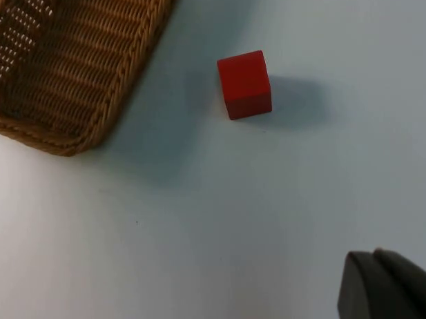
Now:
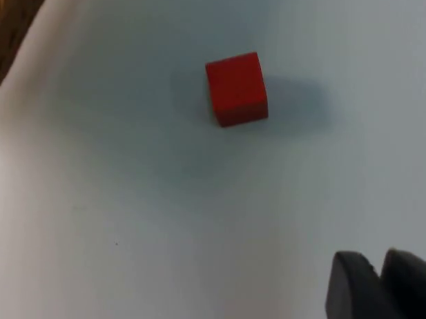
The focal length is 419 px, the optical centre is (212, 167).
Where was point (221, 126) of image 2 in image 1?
[231, 118]
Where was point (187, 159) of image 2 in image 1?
[199, 147]
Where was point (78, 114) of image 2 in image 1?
hidden
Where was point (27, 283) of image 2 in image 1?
[53, 258]
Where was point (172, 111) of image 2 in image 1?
[187, 106]
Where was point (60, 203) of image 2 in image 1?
[84, 187]
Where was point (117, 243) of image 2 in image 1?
[135, 222]
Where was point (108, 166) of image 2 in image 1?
[128, 154]
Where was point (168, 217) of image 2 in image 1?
[181, 199]
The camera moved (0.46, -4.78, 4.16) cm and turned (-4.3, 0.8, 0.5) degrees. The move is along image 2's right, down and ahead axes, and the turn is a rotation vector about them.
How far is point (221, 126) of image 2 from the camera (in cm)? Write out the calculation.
Match in image 1: (231, 118)
Lens distortion: small
Corrected for the turn = (231, 118) rotated by (4.3, -0.8, -0.5) degrees = (225, 86)
Shift in y = 86 - 126 = -40 px
Pixels from centre = 86 - 167 = -81 px
Depth = (focal length * move down - pixels from centre * move ahead) / shift = (419 * (-4.78) - (-81) * 4.16) / (-40) = (-2002.82 - (-336.96)) / (-40) = -1665.86 / (-40) = 41.6 cm
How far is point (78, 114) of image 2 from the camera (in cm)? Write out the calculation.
Match in image 1: hidden, so can't triangulate
Depth ≈ 45.0 cm
